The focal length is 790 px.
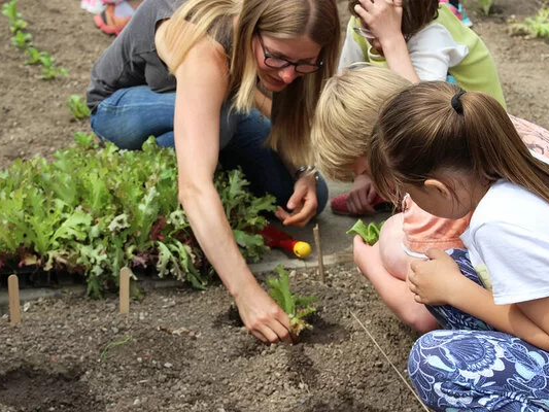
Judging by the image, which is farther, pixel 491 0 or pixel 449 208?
pixel 491 0

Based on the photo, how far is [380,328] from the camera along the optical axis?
9.84ft

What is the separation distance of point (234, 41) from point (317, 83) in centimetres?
45

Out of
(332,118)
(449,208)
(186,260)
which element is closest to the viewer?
(449,208)

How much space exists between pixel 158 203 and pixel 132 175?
205 mm

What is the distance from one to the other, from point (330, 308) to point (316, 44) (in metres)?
1.02

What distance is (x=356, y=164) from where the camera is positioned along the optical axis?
272cm

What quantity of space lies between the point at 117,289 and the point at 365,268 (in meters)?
1.03

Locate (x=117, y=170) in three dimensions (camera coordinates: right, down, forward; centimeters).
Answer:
(-68, -15, 343)

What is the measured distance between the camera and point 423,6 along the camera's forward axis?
3.25 meters

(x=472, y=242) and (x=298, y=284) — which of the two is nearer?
(x=472, y=242)

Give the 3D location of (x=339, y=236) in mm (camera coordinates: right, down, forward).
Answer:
(309, 144, 3770)

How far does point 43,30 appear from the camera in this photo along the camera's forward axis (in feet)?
20.6

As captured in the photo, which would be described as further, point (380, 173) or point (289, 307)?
point (289, 307)

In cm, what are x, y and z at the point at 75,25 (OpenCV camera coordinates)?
(-161, -146, 643)

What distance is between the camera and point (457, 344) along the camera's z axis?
2127 millimetres

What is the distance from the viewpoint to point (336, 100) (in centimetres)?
265

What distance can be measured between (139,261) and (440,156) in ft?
5.14

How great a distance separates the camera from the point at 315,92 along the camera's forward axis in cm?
332

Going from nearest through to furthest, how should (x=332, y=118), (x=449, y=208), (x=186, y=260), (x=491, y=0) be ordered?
(x=449, y=208) → (x=332, y=118) → (x=186, y=260) → (x=491, y=0)

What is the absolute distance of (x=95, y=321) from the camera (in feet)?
9.78

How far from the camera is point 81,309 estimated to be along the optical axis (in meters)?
3.10

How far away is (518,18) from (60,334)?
5.30 metres
